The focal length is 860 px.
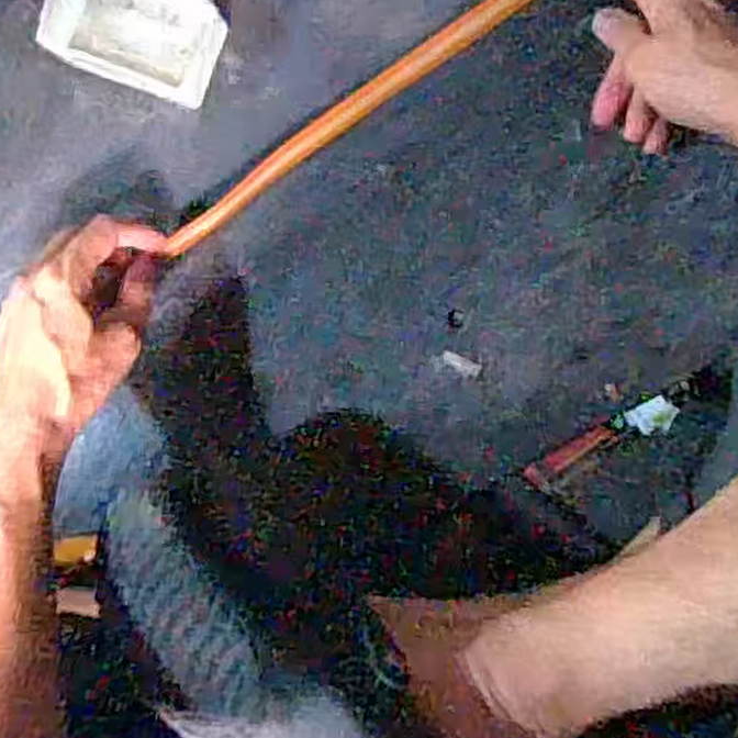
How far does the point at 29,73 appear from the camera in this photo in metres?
0.55

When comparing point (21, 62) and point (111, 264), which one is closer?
point (111, 264)

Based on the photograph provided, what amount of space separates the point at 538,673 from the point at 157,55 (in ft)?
1.39

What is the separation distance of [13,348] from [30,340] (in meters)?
0.01

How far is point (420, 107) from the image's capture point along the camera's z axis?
1.761ft

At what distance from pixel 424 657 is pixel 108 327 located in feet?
0.82

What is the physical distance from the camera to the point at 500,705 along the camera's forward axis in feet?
1.59

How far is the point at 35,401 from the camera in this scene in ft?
1.49

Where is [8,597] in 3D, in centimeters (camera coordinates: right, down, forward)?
(-17.0, 10.5, 42.1)

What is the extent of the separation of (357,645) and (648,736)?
153mm

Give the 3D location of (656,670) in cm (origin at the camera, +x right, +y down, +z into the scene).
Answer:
(14.5, 14.8, 46.5)

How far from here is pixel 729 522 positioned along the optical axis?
0.46 metres

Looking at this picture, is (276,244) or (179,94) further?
(276,244)

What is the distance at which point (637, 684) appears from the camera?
46.7cm

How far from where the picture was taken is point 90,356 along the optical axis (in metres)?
0.47

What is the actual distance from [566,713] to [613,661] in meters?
0.04

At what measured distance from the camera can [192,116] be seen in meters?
0.54

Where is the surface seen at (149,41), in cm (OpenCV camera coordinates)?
(-14.2, -21.1, 52.3)

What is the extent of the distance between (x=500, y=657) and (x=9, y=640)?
250 millimetres

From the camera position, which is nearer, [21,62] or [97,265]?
[97,265]

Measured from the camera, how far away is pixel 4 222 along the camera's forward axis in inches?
22.04
